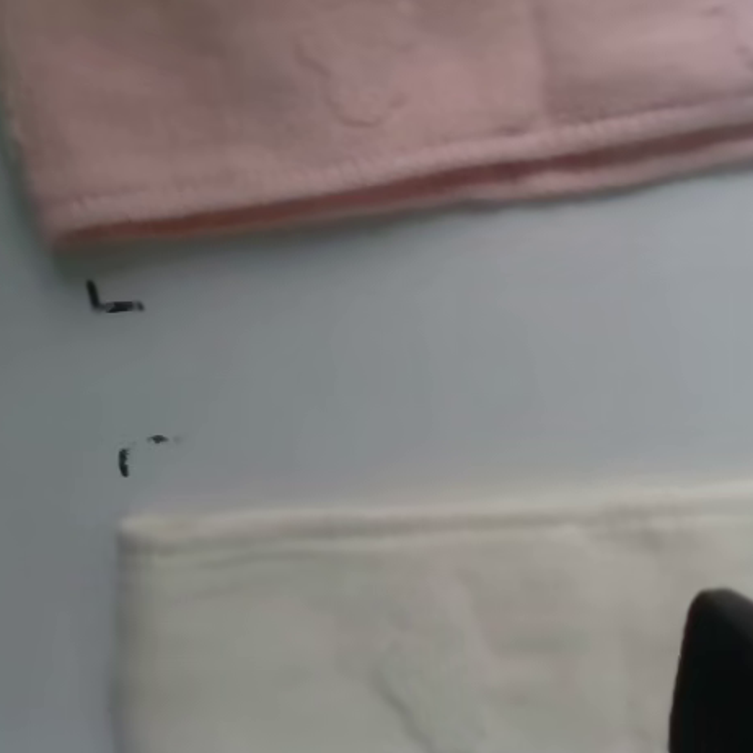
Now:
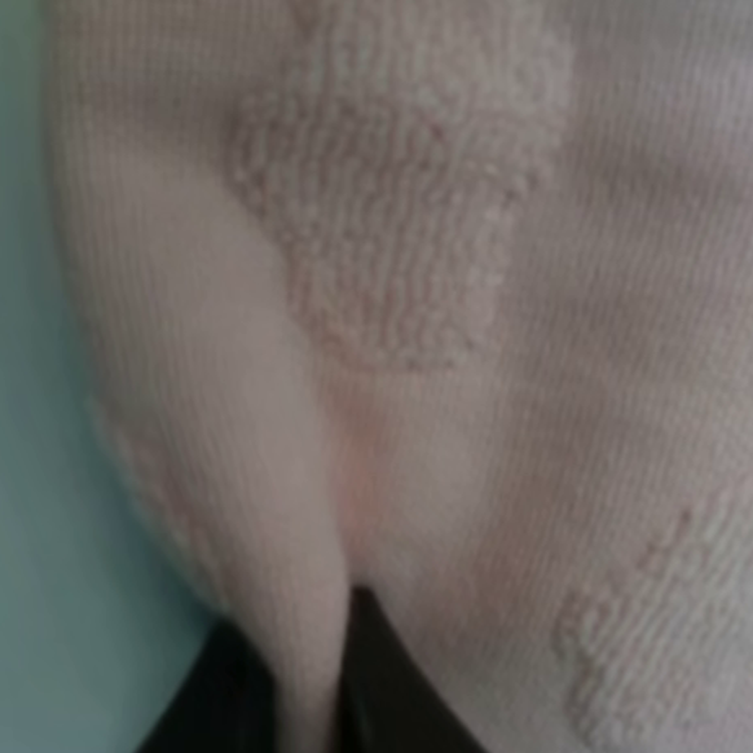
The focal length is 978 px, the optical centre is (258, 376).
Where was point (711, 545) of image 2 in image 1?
[271, 40]
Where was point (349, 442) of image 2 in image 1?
[106, 38]
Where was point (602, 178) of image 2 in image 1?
out of view
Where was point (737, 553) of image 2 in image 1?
[285, 42]
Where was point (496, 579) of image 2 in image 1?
[187, 92]
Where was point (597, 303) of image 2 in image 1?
out of view
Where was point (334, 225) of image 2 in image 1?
out of view
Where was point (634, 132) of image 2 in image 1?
out of view
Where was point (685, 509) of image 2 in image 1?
[255, 25]
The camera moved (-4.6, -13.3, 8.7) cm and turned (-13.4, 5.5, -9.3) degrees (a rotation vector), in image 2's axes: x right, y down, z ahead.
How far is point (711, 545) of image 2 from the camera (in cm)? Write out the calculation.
In image 1: (271, 40)
Lens distortion: small
Without the rotation = (271, 40) rotated by (13.4, -5.5, 9.3) degrees = (254, -244)
Parallax in y = -244 - 545 = -789 px
Pixels from centre = -244 - 376 = -620 px
Depth = (focal length · move down - pixels from centre · move ahead) / parallax = (978 · (-13.3) - (-620) · 8.7) / (-789) = (-13007.4 - (-5394)) / (-789) = -7613.4 / (-789) = 9.6 cm
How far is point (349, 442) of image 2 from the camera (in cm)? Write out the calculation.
In image 1: (106, 38)
Lens distortion: small
Without the rotation = (106, 38) rotated by (13.4, -5.5, 9.3) degrees = (69, -288)
Parallax in y = -288 - 442 = -730 px
Pixels from centre = -288 - 376 = -664 px
Depth = (focal length · move down - pixels from centre · move ahead) / parallax = (978 · (-13.3) - (-664) · 8.7) / (-730) = (-13007.4 - (-5776.8)) / (-730) = -7230.6 / (-730) = 9.9 cm
